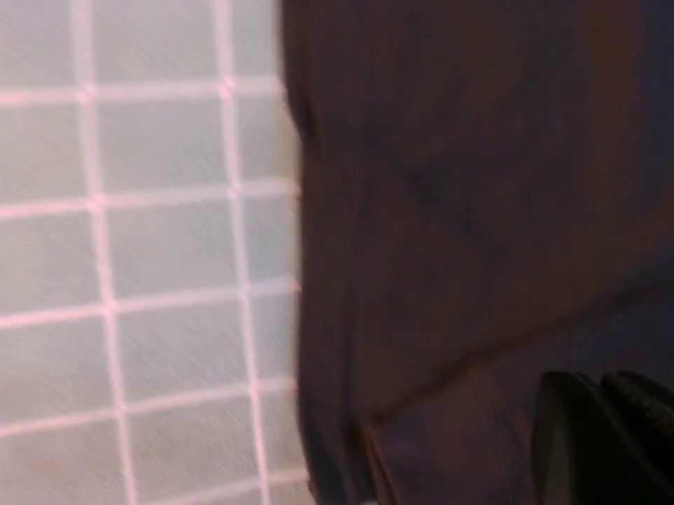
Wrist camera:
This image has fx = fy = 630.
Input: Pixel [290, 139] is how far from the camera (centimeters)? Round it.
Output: 24
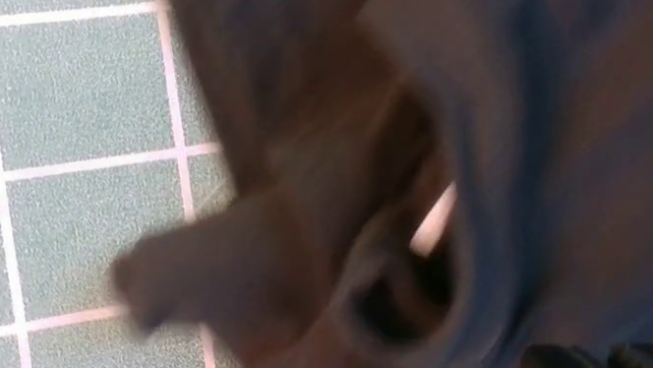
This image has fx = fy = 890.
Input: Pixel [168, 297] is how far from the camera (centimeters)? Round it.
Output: 23
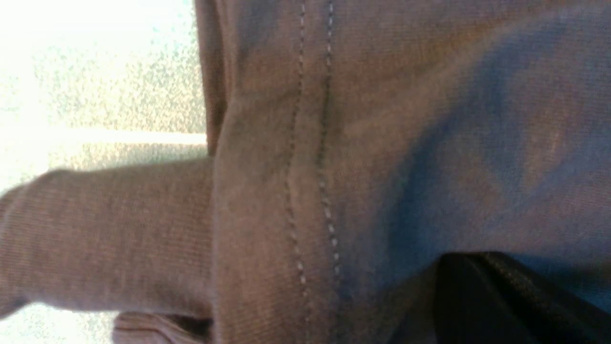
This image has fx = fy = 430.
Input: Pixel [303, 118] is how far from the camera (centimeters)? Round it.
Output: 10
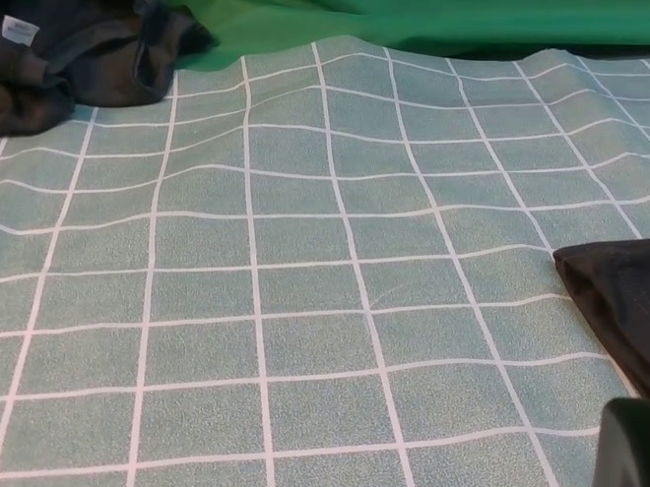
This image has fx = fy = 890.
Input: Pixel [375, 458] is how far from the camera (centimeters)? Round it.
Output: 32
